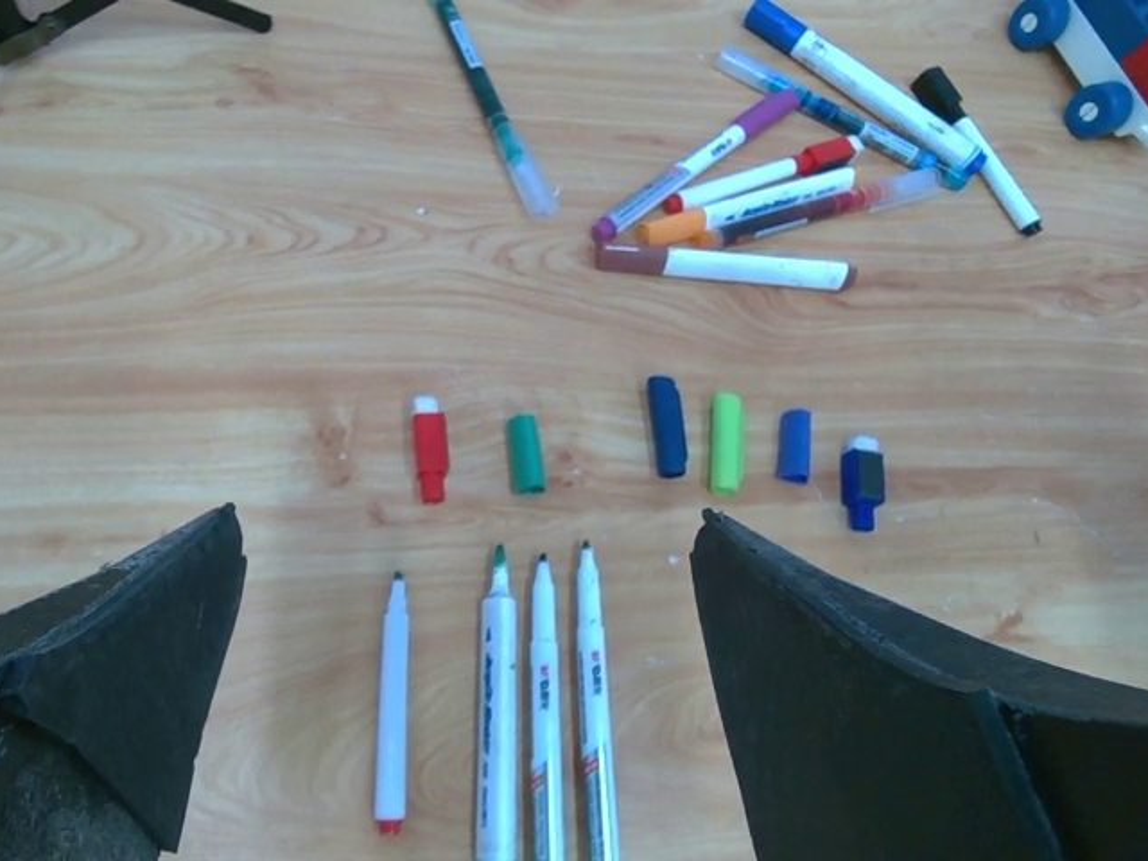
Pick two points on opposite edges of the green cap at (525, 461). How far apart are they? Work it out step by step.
Real size ≈ 3.1 cm
Edges: (520, 415), (530, 493)
Size in pixels = √((530 − 520)² + (493 − 415)²) = 79 px
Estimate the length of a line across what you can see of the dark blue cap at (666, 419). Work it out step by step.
Real size ≈ 4.2 cm
Edges: (661, 377), (673, 477)
Size in pixels = √((673 − 661)² + (477 − 377)²) = 101 px
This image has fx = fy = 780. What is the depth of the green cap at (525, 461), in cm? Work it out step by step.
Distance = focal length × real size / size in pixels = 780 × 3.1 / 79 = 30.6 cm
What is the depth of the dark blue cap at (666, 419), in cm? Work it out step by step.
Distance = focal length × real size / size in pixels = 780 × 4.2 / 101 = 32.4 cm
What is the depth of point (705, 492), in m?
0.32
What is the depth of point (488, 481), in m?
0.30
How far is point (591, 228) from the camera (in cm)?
35.3
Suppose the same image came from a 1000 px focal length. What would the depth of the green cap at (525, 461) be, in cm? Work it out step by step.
Distance = focal length × real size / size in pixels = 1000 × 3.1 / 79 = 39.2 cm
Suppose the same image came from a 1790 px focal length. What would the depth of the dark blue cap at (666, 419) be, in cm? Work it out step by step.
Distance = focal length × real size / size in pixels = 1790 × 4.2 / 101 = 74.4 cm
